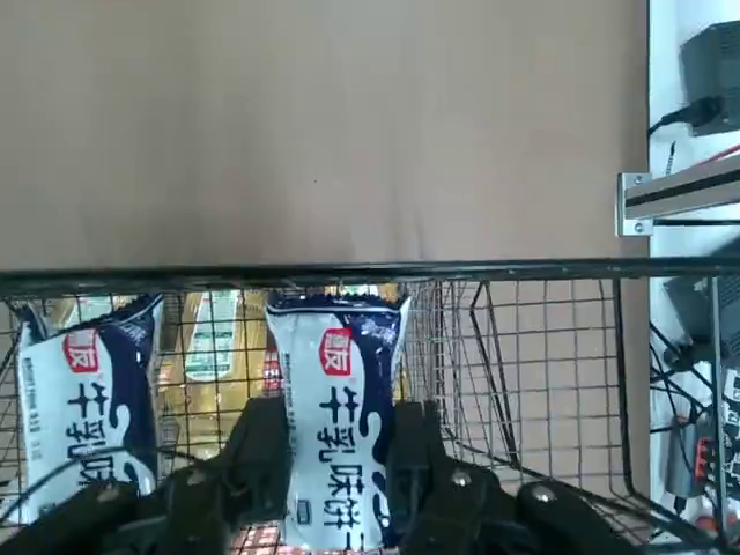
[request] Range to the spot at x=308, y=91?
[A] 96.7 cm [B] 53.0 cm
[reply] B
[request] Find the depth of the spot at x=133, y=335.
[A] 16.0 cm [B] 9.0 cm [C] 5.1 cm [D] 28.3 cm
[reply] A
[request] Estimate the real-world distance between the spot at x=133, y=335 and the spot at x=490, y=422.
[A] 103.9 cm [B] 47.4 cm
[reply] B
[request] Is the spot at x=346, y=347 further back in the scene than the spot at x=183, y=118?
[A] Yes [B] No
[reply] B
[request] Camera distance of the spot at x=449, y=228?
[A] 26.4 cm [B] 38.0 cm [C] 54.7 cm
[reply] C
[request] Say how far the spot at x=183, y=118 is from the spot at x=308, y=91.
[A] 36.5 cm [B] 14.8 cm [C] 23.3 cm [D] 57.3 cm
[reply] B
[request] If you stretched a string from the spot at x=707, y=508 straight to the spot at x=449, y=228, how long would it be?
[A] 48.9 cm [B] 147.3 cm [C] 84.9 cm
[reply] A
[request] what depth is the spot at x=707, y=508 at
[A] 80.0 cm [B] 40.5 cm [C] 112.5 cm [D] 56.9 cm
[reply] D
